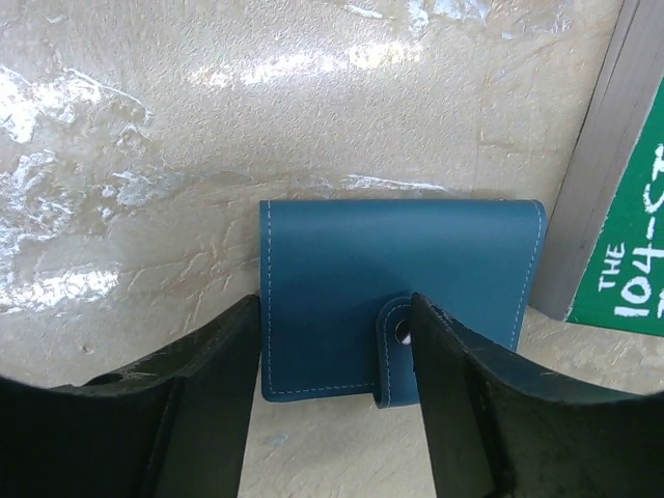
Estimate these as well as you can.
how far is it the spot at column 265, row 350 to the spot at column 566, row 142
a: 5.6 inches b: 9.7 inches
a
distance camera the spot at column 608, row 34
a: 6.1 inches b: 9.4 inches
a
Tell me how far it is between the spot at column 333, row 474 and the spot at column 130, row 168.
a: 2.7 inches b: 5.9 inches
b
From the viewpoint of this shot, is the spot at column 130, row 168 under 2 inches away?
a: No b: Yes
a
